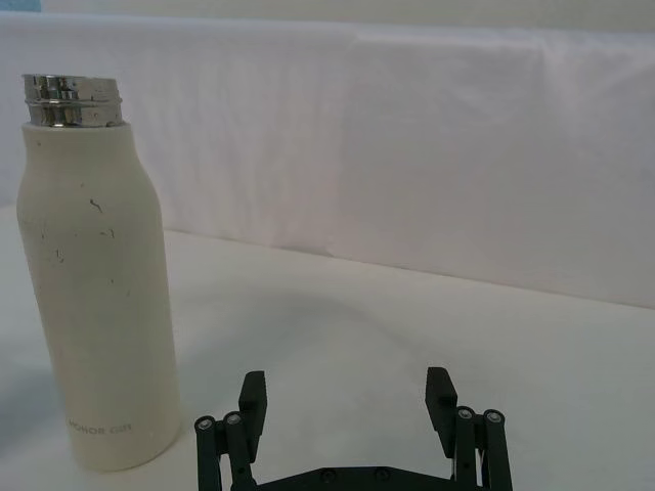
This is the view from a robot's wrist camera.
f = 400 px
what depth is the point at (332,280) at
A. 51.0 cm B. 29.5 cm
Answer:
A.
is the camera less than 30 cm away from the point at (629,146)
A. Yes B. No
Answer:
B.
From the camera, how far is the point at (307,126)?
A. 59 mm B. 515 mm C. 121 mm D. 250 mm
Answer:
B.
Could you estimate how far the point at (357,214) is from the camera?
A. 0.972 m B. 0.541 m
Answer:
B.
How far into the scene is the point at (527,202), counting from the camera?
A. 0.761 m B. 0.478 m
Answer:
B.
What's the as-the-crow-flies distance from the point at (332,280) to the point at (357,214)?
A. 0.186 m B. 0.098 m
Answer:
B.
